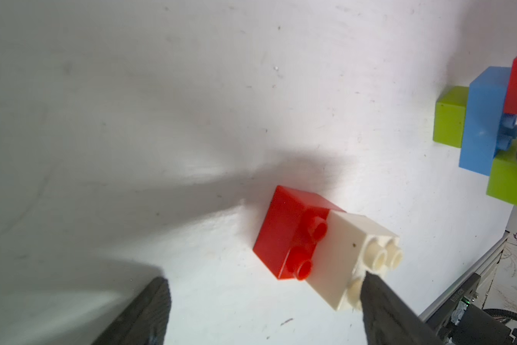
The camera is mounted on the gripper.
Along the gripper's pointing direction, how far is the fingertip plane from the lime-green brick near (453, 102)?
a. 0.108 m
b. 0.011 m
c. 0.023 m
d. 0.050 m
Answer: a
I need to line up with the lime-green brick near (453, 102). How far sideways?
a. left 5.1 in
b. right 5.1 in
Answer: b
